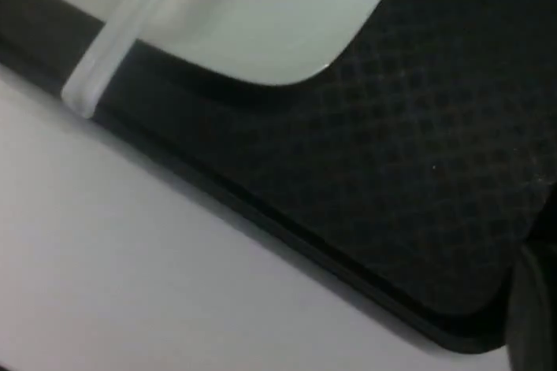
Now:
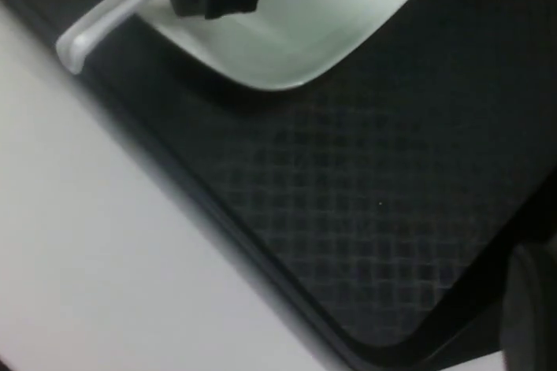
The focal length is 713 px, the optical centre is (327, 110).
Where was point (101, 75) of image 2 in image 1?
[116, 111]
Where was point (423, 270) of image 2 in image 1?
[494, 226]
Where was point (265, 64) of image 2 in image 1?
[280, 57]
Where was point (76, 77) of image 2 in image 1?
[89, 120]
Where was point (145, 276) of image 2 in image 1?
[214, 302]
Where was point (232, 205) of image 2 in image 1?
[282, 210]
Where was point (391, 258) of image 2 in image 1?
[459, 222]
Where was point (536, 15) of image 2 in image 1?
out of view
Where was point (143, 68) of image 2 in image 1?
[156, 90]
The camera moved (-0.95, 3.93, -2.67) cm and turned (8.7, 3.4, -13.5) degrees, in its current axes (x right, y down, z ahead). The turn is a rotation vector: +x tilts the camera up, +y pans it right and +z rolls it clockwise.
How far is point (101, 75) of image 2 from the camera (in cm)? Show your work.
Match in image 1: (116, 111)
Lens distortion: small
With the camera's turn undone = (116, 111) rotated by (-8.7, -3.4, 13.5) degrees = (61, 164)
Parallax in y = 164 - 75 = 89 px
Pixels from centre = 164 - 110 = 54 px
Depth = (focal length * move down - pixels from centre * move ahead) / parallax = (713 * 3.93 - 54 * (-2.67)) / 89 = (2802.09 - (-144.18)) / 89 = 2946.27 / 89 = 33.1 cm
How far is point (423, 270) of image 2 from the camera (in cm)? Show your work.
Match in image 1: (494, 226)
Lens distortion: small
With the camera's turn undone = (494, 226) rotated by (-8.7, -3.4, 13.5) degrees = (411, 370)
Parallax in y = 370 - 270 = 100 px
Pixels from centre = 370 - 110 = 260 px
Depth = (focal length * move down - pixels from centre * move ahead) / parallax = (713 * 3.93 - 260 * (-2.67)) / 100 = (2802.09 - (-694.2)) / 100 = 3496.29 / 100 = 35.0 cm
